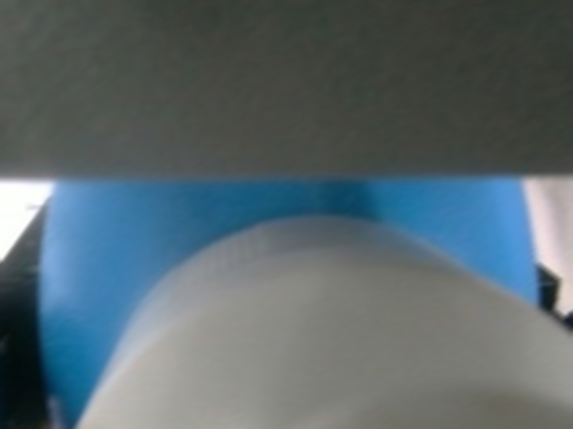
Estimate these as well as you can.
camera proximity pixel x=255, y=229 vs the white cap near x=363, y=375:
The white cap near x=363, y=375
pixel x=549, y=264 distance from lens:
40.6 centimetres
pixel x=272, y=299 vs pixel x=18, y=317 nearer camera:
Pixel x=272, y=299
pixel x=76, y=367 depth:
7.9 centimetres
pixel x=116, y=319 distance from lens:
7.7 centimetres
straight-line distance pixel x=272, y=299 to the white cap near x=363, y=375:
1.3 centimetres
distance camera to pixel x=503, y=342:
6.2 centimetres
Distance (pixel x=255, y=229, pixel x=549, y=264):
37.6 centimetres
